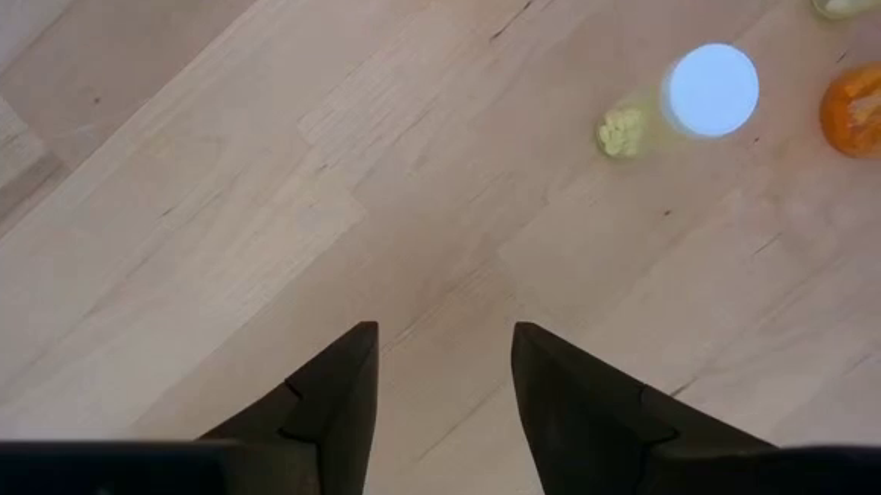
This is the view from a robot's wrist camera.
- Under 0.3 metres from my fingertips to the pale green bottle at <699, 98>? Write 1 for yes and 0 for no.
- 1
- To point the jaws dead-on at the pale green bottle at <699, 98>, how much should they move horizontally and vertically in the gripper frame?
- right 0.078 metres, up 0.053 metres
